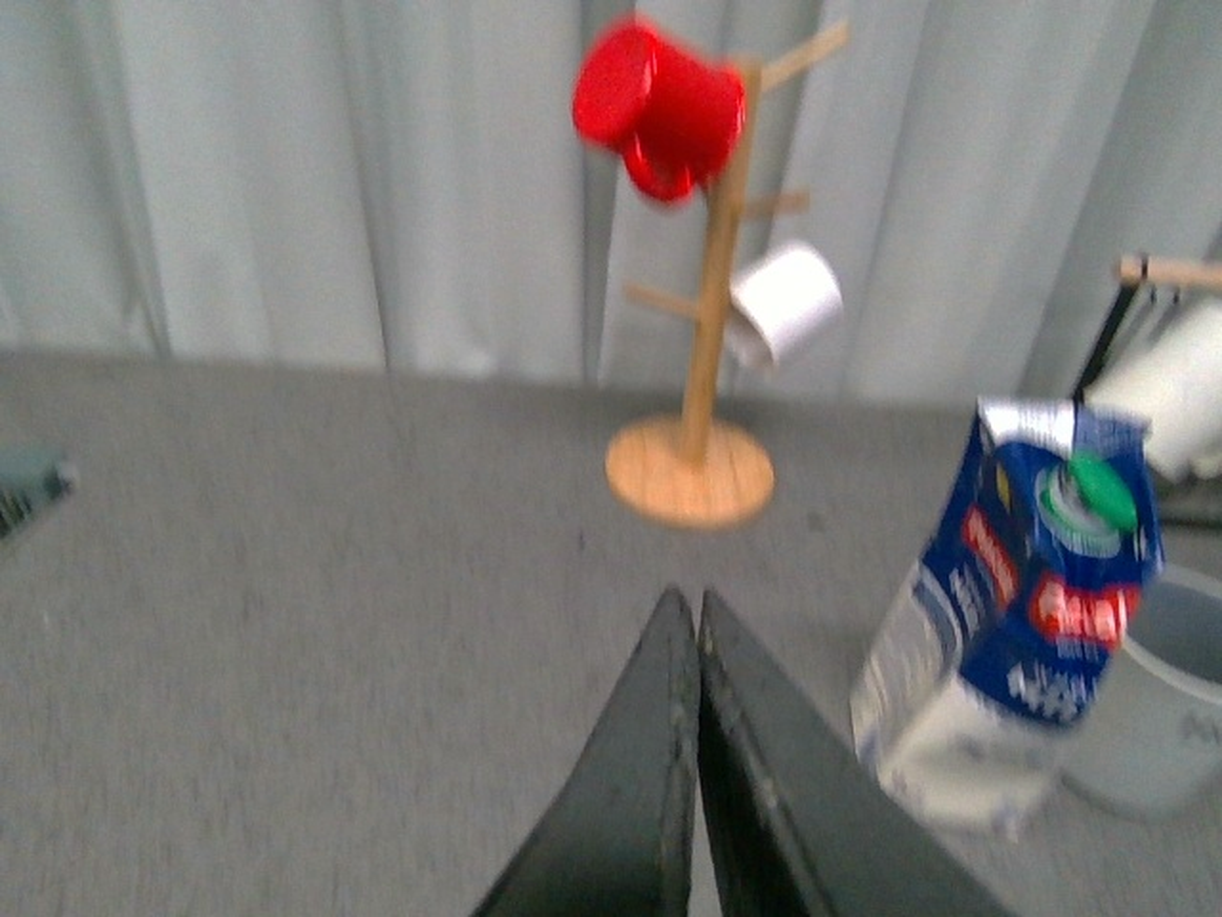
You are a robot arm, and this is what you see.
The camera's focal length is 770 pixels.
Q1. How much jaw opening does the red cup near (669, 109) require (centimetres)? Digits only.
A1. 6.3

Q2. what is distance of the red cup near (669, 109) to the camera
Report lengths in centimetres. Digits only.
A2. 39.1

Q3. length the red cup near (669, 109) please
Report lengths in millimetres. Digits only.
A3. 93

